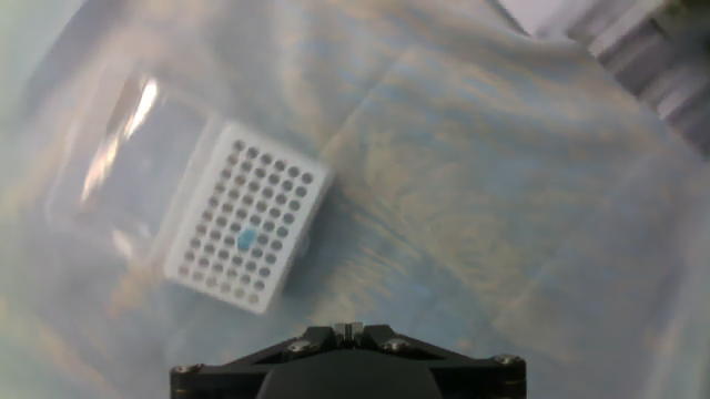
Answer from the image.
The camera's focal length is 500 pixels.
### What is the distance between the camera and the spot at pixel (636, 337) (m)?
0.438 m

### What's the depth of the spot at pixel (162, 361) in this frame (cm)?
42.0 cm

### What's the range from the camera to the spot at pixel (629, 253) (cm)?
42.7 cm

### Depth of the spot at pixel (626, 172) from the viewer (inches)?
16.4 in

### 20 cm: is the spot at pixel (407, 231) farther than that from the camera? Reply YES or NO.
YES

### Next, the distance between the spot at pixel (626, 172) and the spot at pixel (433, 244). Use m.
0.170 m

